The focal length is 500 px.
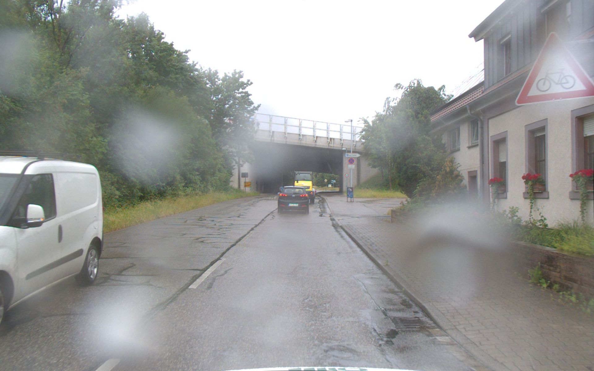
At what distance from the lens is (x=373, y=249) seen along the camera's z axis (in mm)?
11278

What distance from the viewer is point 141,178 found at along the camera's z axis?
26.1m

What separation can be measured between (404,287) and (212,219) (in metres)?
14.1

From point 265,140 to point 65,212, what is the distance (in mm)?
66596

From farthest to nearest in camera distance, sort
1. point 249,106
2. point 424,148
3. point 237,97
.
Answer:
1. point 249,106
2. point 237,97
3. point 424,148

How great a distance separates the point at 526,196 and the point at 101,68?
21465 mm

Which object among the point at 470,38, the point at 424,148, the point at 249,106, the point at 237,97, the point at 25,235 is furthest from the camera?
the point at 249,106

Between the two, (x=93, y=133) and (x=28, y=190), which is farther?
(x=93, y=133)

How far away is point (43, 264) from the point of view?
5.71 meters

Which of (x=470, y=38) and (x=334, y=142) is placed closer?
(x=470, y=38)

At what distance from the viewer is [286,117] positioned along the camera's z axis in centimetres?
7431

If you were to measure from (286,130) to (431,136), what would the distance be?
55454 millimetres

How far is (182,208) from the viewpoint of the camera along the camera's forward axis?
2659 cm

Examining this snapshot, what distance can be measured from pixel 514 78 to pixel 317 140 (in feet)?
234

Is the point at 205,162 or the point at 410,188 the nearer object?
the point at 410,188

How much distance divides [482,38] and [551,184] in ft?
24.8

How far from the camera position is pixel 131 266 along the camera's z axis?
345 inches

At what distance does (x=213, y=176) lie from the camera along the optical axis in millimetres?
47724

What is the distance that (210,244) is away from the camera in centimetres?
1243

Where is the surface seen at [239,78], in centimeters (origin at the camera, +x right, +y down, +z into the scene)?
(-756, -1211, 6078)

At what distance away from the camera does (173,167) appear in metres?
31.4

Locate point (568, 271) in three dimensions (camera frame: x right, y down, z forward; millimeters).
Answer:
(3608, 1146, 6753)

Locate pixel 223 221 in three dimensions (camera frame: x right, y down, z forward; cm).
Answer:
(-315, 147, 2001)
